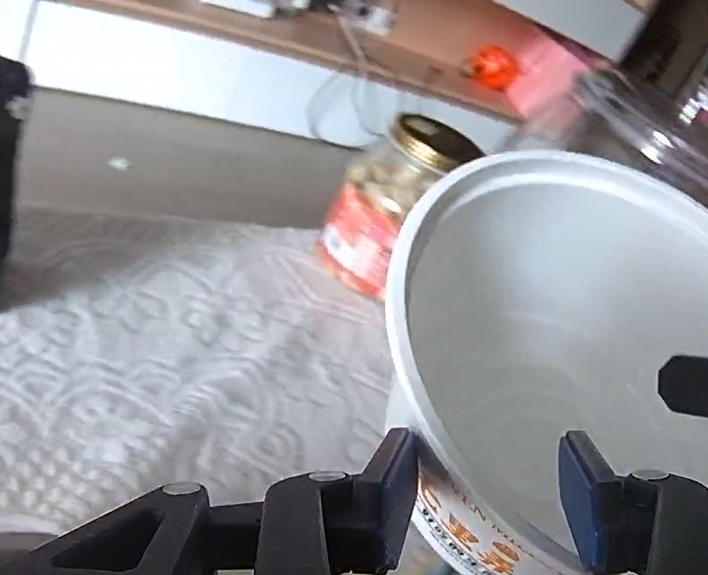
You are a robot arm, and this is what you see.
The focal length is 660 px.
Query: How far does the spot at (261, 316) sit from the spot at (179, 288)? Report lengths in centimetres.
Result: ~6.8 cm
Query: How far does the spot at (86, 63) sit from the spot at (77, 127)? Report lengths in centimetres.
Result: ~18.9 cm
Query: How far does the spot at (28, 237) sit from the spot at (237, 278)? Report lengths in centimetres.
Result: ~17.4 cm
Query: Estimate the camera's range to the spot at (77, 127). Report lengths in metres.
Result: 1.430 m.
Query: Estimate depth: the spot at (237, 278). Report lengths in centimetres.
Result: 53.6 cm or so.
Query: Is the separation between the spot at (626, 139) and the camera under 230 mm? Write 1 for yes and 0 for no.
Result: 0
